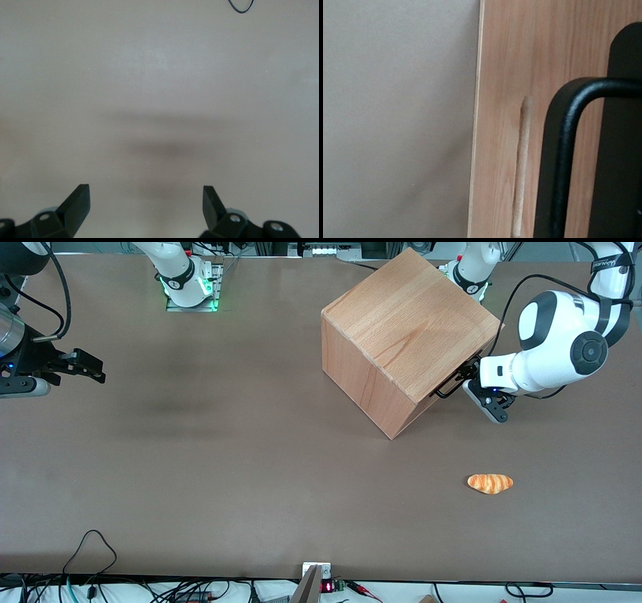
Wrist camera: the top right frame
Estimate depth: the handle at (553, 201). I need it in cm. Just the number.
11.9
Is the spot at (611, 19) located more distant from the camera compared to the spot at (354, 207)?
nope
I want to know how far the spot at (599, 124) is from the camera. I need it in cm. Just the number.
14.5
The spot at (378, 69) is how far from the camera? I need it in cm. Just the number.
34.1
Depth order question: does the spot at (347, 129) come after the spot at (498, 195) going away from the camera?
yep
